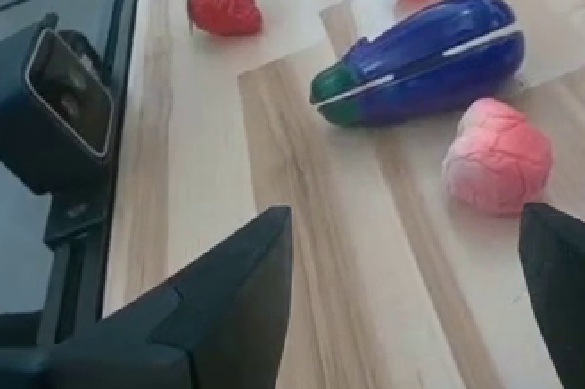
Q1. If a strip of tape covers one side edge of the picture far enough to hide the strawberry at (222, 4) but not the pink fruit at (500, 156), which edge is it on: right or left?
A1. left

Q2. Nudge the pink fruit at (500, 156) a little leftward in the picture: are the strawberry at (222, 4) and the pink fruit at (500, 156) then further apart or closer together?
A2. closer together

Q3. Starting at the camera, which would the arm touch after the longer straight move, the pink fruit at (500, 156) or the strawberry at (222, 4)?
A3. the strawberry

Q4. A gripper starting at the camera moves straight at a fixed speed. Which of the pink fruit at (500, 156) or the strawberry at (222, 4) takes less time to reach?
A4. the pink fruit

